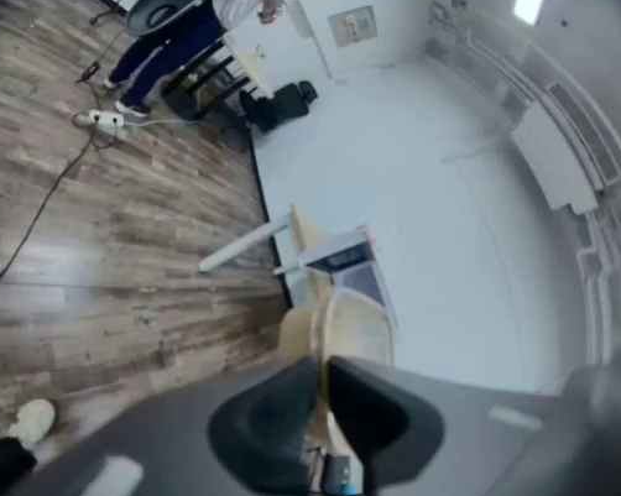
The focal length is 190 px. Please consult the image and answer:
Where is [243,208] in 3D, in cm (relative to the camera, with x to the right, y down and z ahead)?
(-66.3, -39.5, 178.2)

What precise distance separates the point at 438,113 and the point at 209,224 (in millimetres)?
2541

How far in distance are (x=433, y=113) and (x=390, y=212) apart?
1.331 metres

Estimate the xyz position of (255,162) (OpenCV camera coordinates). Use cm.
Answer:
(-73.1, -114.0, 234.8)

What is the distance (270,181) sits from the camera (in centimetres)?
220.2

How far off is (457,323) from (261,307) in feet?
5.563

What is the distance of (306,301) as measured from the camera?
176.8 cm

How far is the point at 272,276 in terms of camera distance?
180.2 centimetres

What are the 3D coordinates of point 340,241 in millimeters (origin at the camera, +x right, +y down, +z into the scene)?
(93, -20, 567)

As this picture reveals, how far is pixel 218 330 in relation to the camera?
39.39 inches

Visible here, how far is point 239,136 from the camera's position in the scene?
2.248 metres

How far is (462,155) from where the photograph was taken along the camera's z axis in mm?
1459

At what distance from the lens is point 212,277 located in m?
1.132

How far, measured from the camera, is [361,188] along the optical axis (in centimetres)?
178.1

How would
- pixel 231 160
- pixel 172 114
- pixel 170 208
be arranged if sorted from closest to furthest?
pixel 170 208
pixel 172 114
pixel 231 160

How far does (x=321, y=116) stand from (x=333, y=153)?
0.626 metres

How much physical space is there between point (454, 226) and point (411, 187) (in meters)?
0.543

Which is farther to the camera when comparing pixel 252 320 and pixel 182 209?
pixel 252 320

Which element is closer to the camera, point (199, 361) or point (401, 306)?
point (199, 361)

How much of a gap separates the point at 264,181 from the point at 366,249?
1957mm

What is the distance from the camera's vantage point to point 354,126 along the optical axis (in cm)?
191.3

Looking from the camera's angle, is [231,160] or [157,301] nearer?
[157,301]

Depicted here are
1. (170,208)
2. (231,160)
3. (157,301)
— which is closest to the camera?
(157,301)
